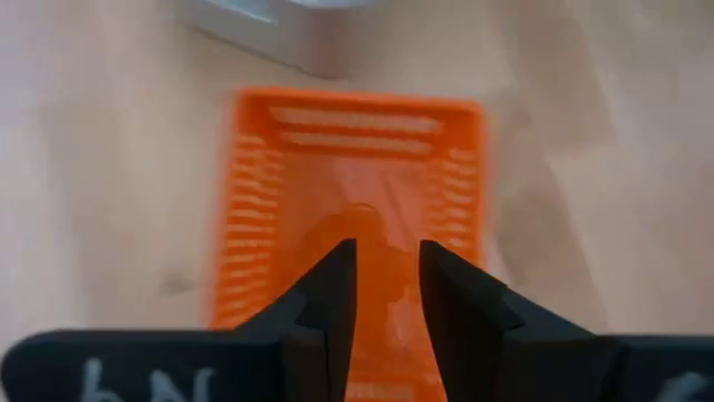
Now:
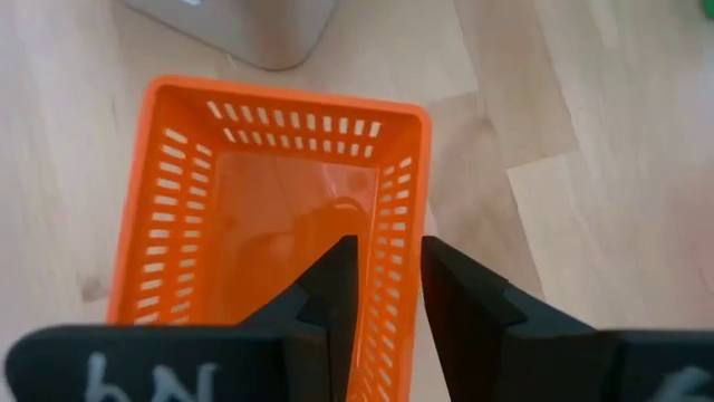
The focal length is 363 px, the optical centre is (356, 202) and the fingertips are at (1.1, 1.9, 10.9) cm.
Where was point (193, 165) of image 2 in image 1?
[269, 166]
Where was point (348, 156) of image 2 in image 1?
[403, 153]
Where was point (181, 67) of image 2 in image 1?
[247, 79]
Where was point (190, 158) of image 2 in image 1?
[267, 159]
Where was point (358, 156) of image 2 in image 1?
[412, 152]
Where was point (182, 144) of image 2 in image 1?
[262, 147]
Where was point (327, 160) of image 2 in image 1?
[382, 157]
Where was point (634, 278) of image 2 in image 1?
[680, 264]
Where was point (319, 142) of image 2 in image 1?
[377, 140]
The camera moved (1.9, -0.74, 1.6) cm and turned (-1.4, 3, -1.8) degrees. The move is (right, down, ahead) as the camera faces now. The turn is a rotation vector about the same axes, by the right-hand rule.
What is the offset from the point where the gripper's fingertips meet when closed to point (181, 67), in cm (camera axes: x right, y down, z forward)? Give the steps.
In image 1: (247, 79)
Lens distortion: small
Without the rotation = (247, 79) rotated by (1.4, -3, 1.8) degrees = (229, 63)
Disparity in x = 229 - 181 = 48 px
Pixels from centre = 229 - 356 = -127 px
Depth = (focal length * move right - pixels from centre * move ahead) / disparity = (363 * 1.9 - (-127) * 1.6) / 48 = (689.7 - (-203.2)) / 48 = 892.9 / 48 = 18.6 cm
Right of the camera: about -9.1 cm
Down from the camera: about -7.0 cm
From the fingertips = (right, down, depth) - fingertips = (-9.1, -7.0, 18.6) - (1.1, 1.9, 10.9) = (-10.2, -8.9, 7.7) cm
Is that point where the fingertips would close? no
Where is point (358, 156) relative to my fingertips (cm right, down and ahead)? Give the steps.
In image 1: (412, 152)
Lens distortion: small
Without the rotation = (412, 152) rotated by (1.4, -3, 1.8) degrees = (395, 145)
Disparity in x = 395 - 358 = 37 px
Pixels from centre = 395 - 356 = 39 px
Depth = (focal length * move right - pixels from centre * move ahead) / disparity = (363 * 1.9 - 39 * 1.6) / 37 = (689.7 - 62.4) / 37 = 627.3 / 37 = 17.0 cm
Right of the camera = (x - centre x) * depth / focal length = (358 - 356) * 17.0 / 363 = 0.1 cm
Down from the camera = (y - centre y) * depth / focal length = (156 - 202) * 17.0 / 363 = -2.2 cm
From the fingertips = (right, down, depth) - fingertips = (0.1, -2.2, 17.0) - (1.1, 1.9, 10.9) = (-1.0, -4.1, 6.1) cm
Is that point where the fingertips would close? no
